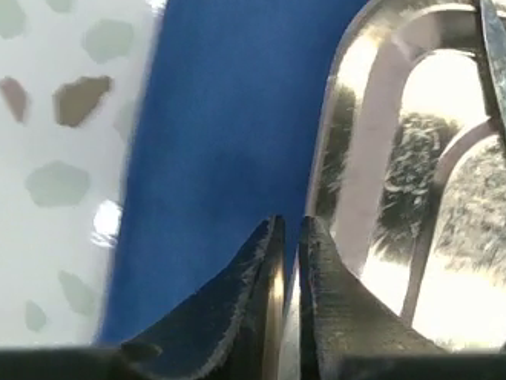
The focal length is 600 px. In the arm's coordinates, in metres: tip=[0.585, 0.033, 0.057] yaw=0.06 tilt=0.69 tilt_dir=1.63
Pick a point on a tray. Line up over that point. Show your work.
Tray: at (414, 190)
Spot straight below the gripper: (297, 193)
Gap right in the image ≈ 0.034 m
Gap up in the image ≈ 0.002 m
Image right, in the arm's axes = (cos(yaw), sin(yaw)) = (cos(0.06), sin(0.06)) = (0.998, 0.060)
Image up, in the arm's axes = (-sin(yaw), cos(yaw)) = (-0.060, 0.998)
Move = gap right * image right + gap up * image up = 0.034 * (0.998, 0.060) + 0.002 * (-0.060, 0.998) = (0.034, 0.004) m
Target = tip + move = (0.585, 0.033) + (0.034, 0.004) = (0.619, 0.037) m
Distance to move = sqrt(0.034^2 + 0.004^2) = 0.034 m
Lined up before moving (within 0.02 m)? 0.034 >= 0.02, so no
